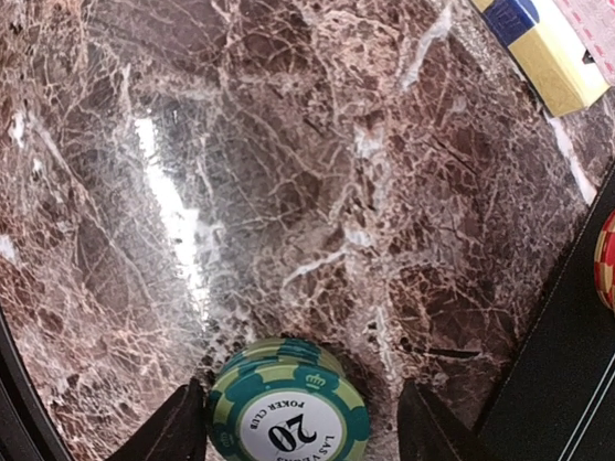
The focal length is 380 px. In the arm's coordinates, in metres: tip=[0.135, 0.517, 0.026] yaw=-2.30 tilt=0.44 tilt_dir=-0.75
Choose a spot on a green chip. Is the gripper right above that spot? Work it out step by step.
Green chip: at (287, 416)
Where the gripper would land: (302, 404)
Offset right in the image ≈ -0.004 m
Offset up in the image ≈ 0.002 m
Image right, in the arm's axes = (cos(yaw), sin(yaw)) = (cos(-2.30), sin(-2.30)) = (-0.666, -0.746)
Image up, in the arm's axes = (-sin(yaw), cos(yaw)) = (0.746, -0.666)
Move = offset right * image right + offset up * image up = -0.004 * (-0.666, -0.746) + 0.002 * (0.746, -0.666) = (0.004, 0.002) m
New position = tip + move = (0.135, 0.517) + (0.004, 0.002) = (0.139, 0.519) m
Length of the move = sqrt(0.004^2 + 0.002^2) = 0.004 m
Lined up (within 0.02 m)? 0.004 < 0.02, so yes
